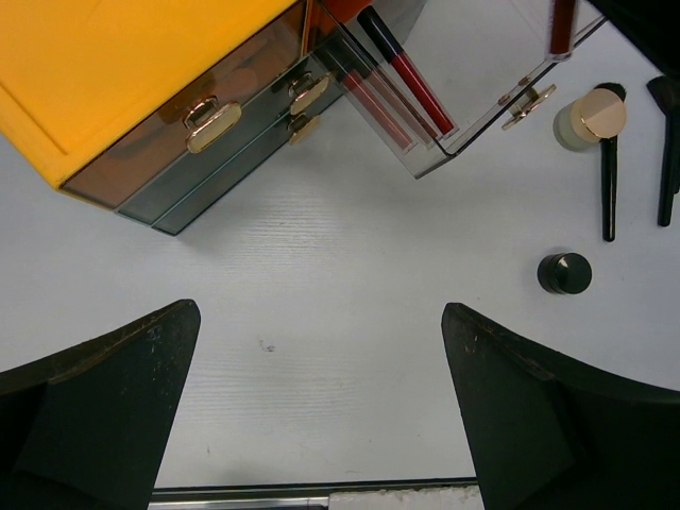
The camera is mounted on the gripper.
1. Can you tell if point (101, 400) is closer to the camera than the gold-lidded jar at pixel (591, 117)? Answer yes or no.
yes
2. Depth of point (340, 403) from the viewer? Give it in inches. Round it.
17 inches
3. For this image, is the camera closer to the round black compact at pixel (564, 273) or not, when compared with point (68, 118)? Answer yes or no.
no
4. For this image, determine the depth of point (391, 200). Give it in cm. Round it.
45 centimeters
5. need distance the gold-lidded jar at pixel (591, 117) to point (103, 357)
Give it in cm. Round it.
51 centimeters
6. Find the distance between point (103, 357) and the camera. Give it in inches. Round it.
4 inches
